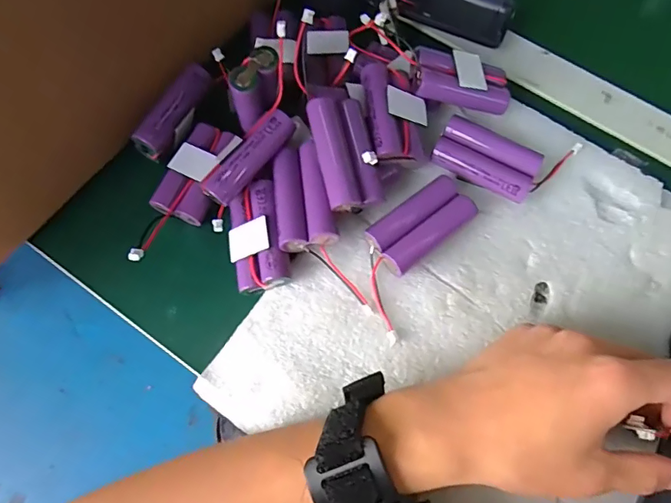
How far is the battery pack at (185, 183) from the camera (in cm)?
31.4
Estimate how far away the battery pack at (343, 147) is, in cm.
28.4
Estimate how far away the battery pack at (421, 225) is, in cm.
29.6
